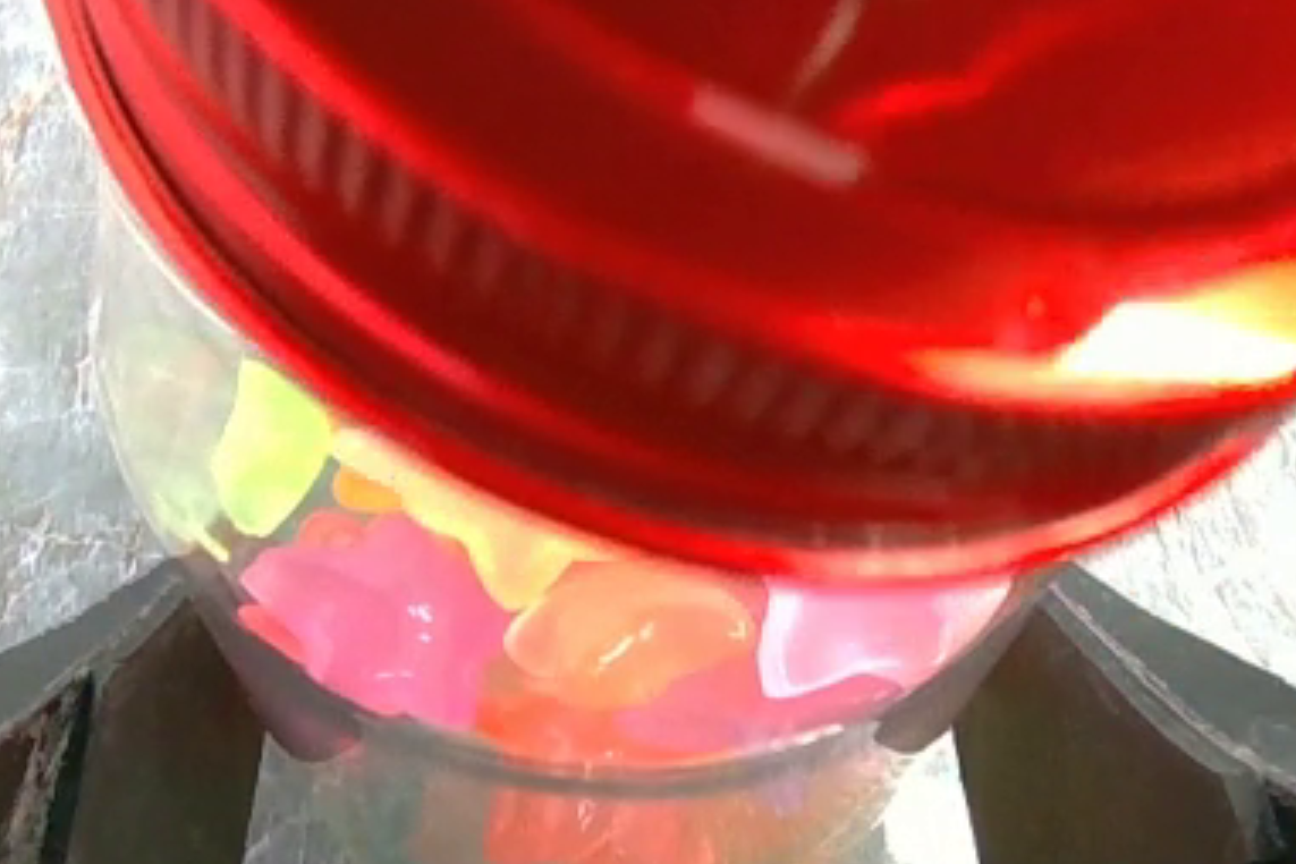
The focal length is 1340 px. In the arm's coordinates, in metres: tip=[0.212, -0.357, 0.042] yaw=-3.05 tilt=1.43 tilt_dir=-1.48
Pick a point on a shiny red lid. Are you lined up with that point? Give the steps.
Shiny red lid: pixel (821, 56)
Where the gripper would land if lowered straight down: (618, 542)
Offset right in the image ≈ 0.009 m
Offset up in the image ≈ -0.025 m (as if seen from straight overhead; perspective puts the point's pixel above the landing spot)
Image right, in the arm's axes = (cos(yaw), sin(yaw)) = (cos(-3.05), sin(-3.05)) = (-0.996, -0.091)
Image up, in the arm's axes = (-sin(yaw), cos(yaw)) = (0.091, -0.996)
Move = offset right × image right + offset up × image up = 0.009 × (-0.996, -0.091) + (-0.025) × (0.091, -0.996) = (-0.011, 0.024) m
Goal = tip + move = (0.212, -0.357) + (-0.011, 0.024) = (0.201, -0.333) m
Distance to move = √((-0.011)² + 0.024²) = 0.026 m
Lined up (within 0.02 m)? 0.026 ≥ 0.02, so no
